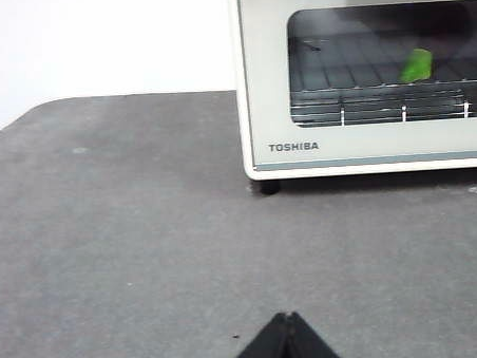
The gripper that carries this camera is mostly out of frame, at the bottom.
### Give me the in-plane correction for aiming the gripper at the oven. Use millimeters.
right by 92 millimetres / up by 40 millimetres

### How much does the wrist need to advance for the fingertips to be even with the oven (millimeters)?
approximately 294 millimetres

